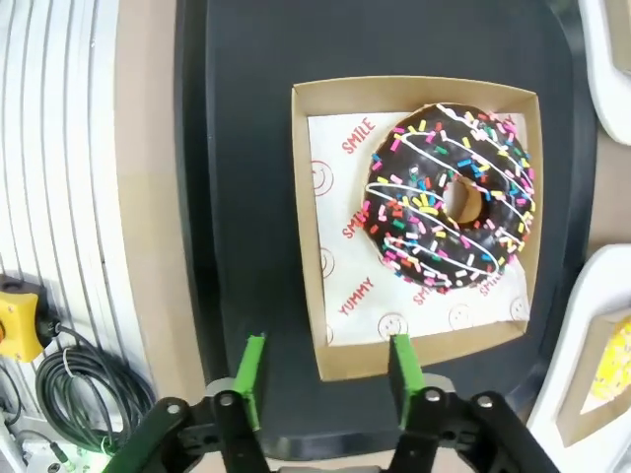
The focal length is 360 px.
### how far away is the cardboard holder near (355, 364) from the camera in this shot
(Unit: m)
0.181

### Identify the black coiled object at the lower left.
A coiled cable

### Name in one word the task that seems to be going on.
Packing

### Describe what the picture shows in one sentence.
A gripper with green-tipped fingers is near a paper-lined cardboard box on a black surface, which holds a chocolate donut with colorful sprinkles and white icing lines.

